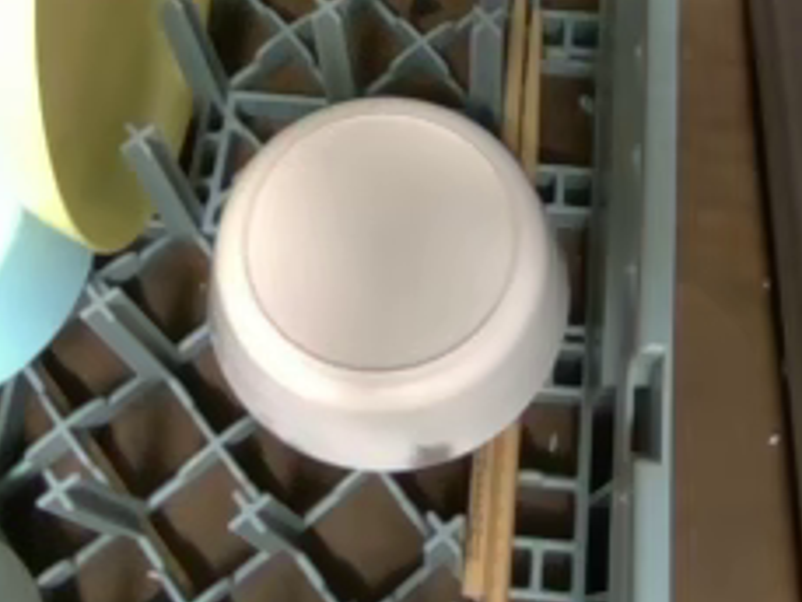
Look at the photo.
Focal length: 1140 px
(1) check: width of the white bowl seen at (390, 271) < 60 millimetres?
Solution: No.
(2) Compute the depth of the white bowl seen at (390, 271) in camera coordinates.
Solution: Roughly 334 millimetres from the viewpoint.
